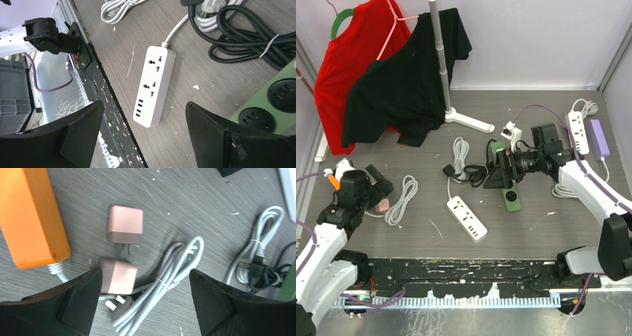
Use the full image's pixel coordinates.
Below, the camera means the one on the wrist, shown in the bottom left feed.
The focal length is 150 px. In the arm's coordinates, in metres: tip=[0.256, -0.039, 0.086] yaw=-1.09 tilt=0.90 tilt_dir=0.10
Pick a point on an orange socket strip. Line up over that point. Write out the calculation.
Orange socket strip: at (33, 217)
Where the gripper would land: (129, 265)
Offset right in the image ≈ -0.091 m
Offset up in the image ≈ 0.048 m
Image right, in the arm's axes = (cos(yaw), sin(yaw)) = (cos(-1.09), sin(-1.09)) = (0.462, -0.887)
Image up, in the arm's axes = (-sin(yaw), cos(yaw)) = (0.887, 0.462)
Move = offset right × image right + offset up × image up = -0.091 × (0.462, -0.887) + 0.048 × (0.887, 0.462) = (0.001, 0.103) m
Goal = tip + move = (0.256, -0.039) + (0.001, 0.103) = (0.257, 0.064) m
Length of the move = √(0.001² + 0.103²) = 0.103 m
Lined up before the move (within 0.02 m)? 0.103 ≥ 0.02, so no
